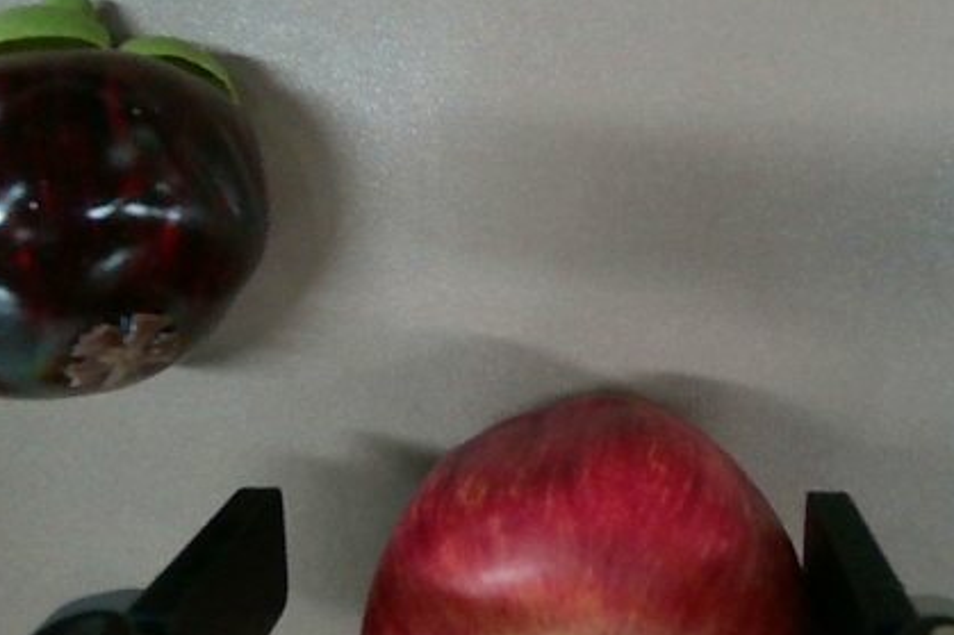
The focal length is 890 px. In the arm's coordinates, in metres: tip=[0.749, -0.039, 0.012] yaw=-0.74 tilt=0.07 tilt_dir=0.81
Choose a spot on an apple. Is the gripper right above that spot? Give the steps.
Apple: pixel (588, 579)
Going straight down, the gripper lands at: (543, 541)
Offset right in the picture ≈ 0.009 m
Offset up in the picture ≈ 0.012 m (measured parallel to the ground, though from here the point appears below the landing spot)
Picture right, in the arm's axes = (cos(yaw), sin(yaw)) = (cos(-0.74), sin(-0.74)) = (0.738, -0.674)
Picture up, in the arm's axes = (-sin(yaw), cos(yaw)) = (0.674, 0.738)
Move = offset right * picture right + offset up * picture up = 0.009 * (0.738, -0.674) + 0.012 * (0.674, 0.738) = (0.015, 0.003) m
New position = tip + move = (0.749, -0.039) + (0.015, 0.003) = (0.764, -0.036) m
Length of the move = sqrt(0.015^2 + 0.003^2) = 0.015 m
Lined up (within 0.02 m)? 0.015 < 0.02, so yes
